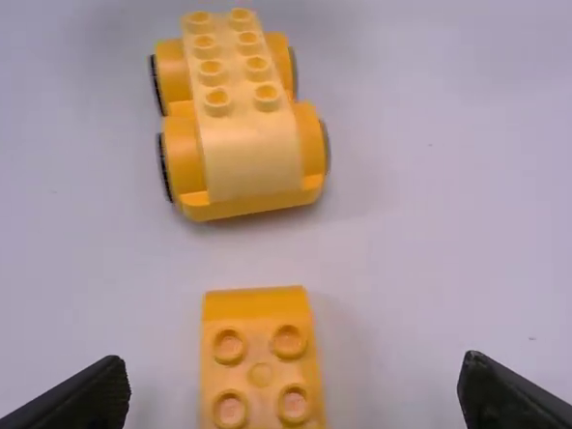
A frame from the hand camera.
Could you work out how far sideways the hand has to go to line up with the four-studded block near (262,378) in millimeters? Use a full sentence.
Centering the tool tip on the four-studded block near (262,378) calls for a sideways translation of 8 mm to the left.
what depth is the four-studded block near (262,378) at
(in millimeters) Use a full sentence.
The distance from the camera to the four-studded block near (262,378) is 96 mm.
